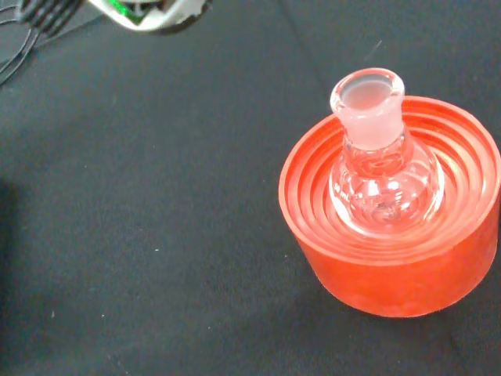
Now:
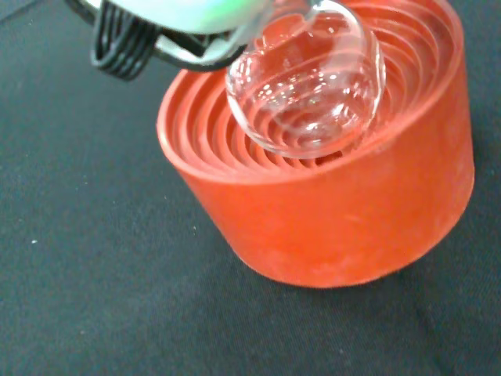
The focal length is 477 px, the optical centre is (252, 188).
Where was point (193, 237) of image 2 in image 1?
[285, 264]
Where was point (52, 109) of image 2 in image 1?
[150, 128]
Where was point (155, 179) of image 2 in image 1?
[249, 210]
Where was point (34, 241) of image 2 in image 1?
[156, 249]
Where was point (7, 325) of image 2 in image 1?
[147, 316]
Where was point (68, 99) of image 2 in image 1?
[163, 120]
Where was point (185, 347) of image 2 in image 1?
[287, 347]
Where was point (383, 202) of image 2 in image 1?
[438, 277]
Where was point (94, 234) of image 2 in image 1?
[205, 250]
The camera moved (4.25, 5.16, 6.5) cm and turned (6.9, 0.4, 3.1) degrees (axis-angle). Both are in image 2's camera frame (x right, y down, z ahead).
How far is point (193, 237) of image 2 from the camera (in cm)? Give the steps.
In image 1: (285, 264)
Lens distortion: small
Corrected for the turn = (285, 264) rotated by (-6.9, -0.4, -3.1) degrees = (288, 322)
Disparity in x = 288 - 193 = 95 px
Pixels from centre = 288 - 252 = 36 px
Depth = (focal length * move right - pixels from centre * move ahead) / disparity = (477 * 4.25 - 36 * 6.5) / 95 = (2027.25 - 234) / 95 = 1793.25 / 95 = 18.9 cm
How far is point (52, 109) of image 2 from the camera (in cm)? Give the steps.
In image 1: (150, 128)
Lens distortion: small
Corrected for the turn = (150, 128) rotated by (-6.9, -0.4, -3.1) degrees = (146, 191)
Disparity in x = 146 - 52 = 94 px
Pixels from centre = 146 - 252 = -106 px
Depth = (focal length * move right - pixels from centre * move ahead) / disparity = (477 * 4.25 - (-106) * 6.5) / 94 = (2027.25 - (-689)) / 94 = 2716.25 / 94 = 28.9 cm
